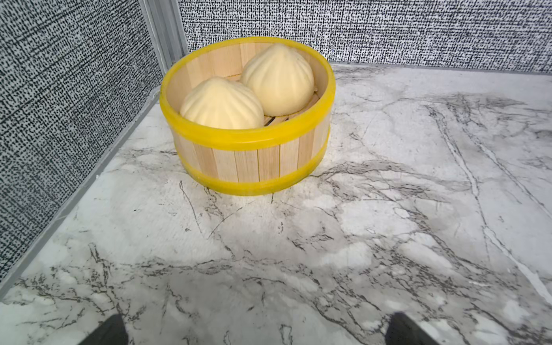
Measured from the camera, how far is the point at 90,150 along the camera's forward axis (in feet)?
1.034

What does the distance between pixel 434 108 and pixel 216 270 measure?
0.284m

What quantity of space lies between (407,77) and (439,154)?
13.2 centimetres

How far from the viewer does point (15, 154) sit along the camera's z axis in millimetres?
230

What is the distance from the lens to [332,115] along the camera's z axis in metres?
0.307

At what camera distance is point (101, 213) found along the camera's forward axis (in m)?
0.217

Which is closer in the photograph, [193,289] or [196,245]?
[193,289]

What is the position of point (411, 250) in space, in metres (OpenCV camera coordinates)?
(0.097, 0.054, 0.204)

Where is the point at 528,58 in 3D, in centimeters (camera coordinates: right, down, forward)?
(33.4, -14.3, 39.1)

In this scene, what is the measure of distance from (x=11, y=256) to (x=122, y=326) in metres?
0.249

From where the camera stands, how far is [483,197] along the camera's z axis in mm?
237

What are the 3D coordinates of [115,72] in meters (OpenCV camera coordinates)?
(-0.222, -0.129, 0.346)

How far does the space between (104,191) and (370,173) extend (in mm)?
247

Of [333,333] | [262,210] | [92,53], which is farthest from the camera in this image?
[92,53]

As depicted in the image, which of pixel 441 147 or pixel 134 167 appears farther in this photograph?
pixel 441 147

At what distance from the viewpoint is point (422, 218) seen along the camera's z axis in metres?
0.222

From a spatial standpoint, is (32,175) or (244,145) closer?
(244,145)

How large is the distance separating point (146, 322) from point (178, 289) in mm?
26

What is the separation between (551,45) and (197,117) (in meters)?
0.462

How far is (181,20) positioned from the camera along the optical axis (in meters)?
0.423

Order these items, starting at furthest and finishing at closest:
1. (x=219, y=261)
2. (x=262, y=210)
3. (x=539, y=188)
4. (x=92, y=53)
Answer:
(x=92, y=53), (x=539, y=188), (x=262, y=210), (x=219, y=261)

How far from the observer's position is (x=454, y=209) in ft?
0.747

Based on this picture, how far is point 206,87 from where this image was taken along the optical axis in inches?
8.23
